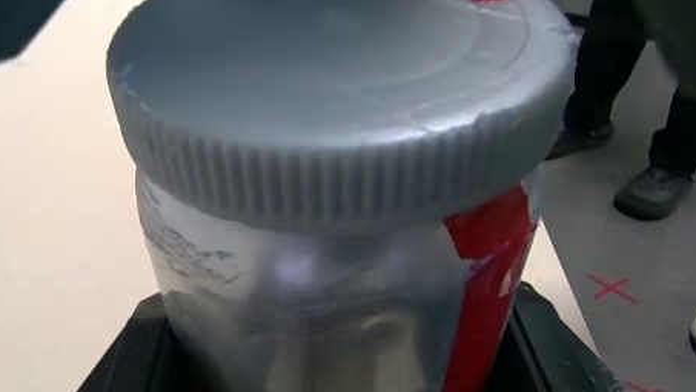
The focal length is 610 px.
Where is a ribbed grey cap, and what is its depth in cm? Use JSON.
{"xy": [351, 88], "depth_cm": 6.9}
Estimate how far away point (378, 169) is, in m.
0.06
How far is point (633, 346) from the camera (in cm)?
115.3
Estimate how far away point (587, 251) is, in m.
1.33
